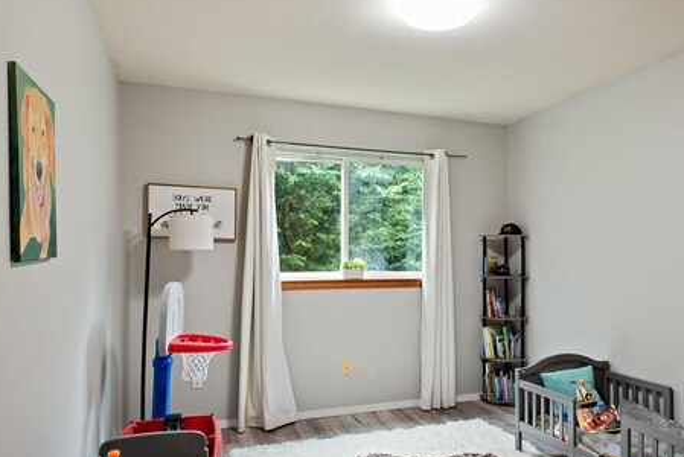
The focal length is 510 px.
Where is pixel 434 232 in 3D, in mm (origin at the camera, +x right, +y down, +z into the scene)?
(802, 38, 4377)

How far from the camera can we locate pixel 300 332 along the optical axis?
4127mm

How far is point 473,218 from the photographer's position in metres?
4.64

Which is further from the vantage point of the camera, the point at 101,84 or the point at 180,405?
the point at 180,405

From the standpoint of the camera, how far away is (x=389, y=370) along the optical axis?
433 cm

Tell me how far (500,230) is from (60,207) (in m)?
3.67

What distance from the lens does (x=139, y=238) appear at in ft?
12.4

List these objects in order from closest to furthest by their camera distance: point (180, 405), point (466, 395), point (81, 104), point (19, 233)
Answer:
point (19, 233) < point (81, 104) < point (180, 405) < point (466, 395)

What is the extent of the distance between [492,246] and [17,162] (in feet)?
13.2

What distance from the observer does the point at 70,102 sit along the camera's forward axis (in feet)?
7.20

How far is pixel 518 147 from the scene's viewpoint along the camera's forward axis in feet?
15.2

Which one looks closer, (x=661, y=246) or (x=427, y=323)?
(x=661, y=246)

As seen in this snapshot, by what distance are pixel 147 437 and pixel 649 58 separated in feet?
11.1

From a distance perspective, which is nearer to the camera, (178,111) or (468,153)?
(178,111)

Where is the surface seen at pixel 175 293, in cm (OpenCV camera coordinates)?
(-85, 34, 266)

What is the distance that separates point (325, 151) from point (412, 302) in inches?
58.3

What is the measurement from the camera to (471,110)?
14.3 ft

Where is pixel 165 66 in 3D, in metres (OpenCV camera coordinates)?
(-1.14, -1.04, 3.49)

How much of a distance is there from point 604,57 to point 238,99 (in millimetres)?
2560

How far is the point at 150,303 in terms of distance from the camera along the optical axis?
3.76 m

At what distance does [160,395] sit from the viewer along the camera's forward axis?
2627mm

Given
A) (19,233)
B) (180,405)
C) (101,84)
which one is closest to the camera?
(19,233)

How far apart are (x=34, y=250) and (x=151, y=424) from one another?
1.20 metres
